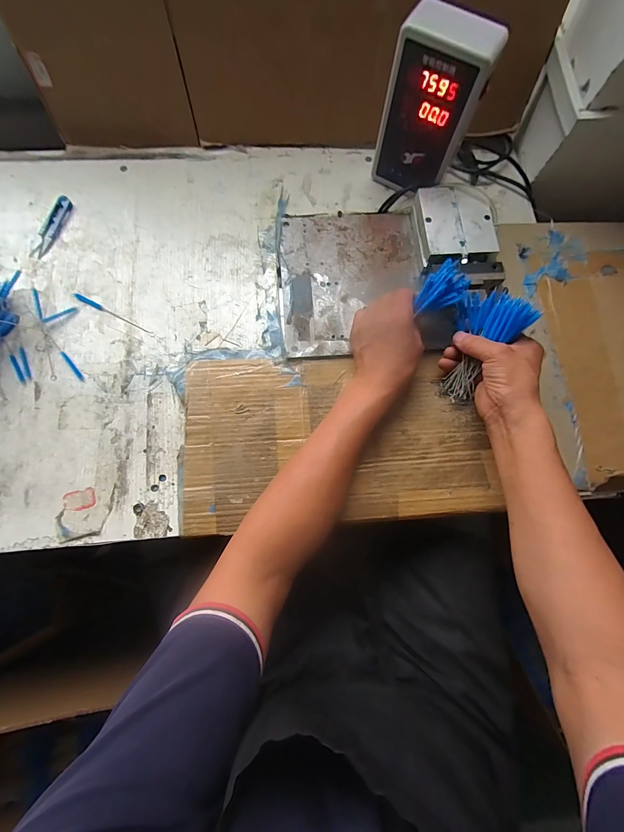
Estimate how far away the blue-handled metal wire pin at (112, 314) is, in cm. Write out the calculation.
Edge pixels: (72, 293), (154, 336)
Real size ~ 12.6 cm
Apparent size = sqrt((154 - 72)**2 + (336 - 293)**2) = 93 px
Focal length ~ 330 px
Distance = focal length * real size / apparent size = 330 * 12.6 / 93 = 44.7 cm
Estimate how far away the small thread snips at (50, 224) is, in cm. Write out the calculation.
Edge pixels: (68, 197), (37, 259)
Real size ~ 10.0 cm
Apparent size = sqrt((68 - 37)**2 + (259 - 197)**2) = 69 px
Distance = focal length * real size / apparent size = 330 * 10.0 / 69 = 47.8 cm
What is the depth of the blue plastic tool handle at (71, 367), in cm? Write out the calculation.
Edge pixels: (61, 351), (84, 382)
Real size ~ 5.0 cm
Apparent size = sqrt((84 - 61)**2 + (382 - 351)**2) = 39 px
Distance = focal length * real size / apparent size = 330 * 5.0 / 39 = 42.3 cm
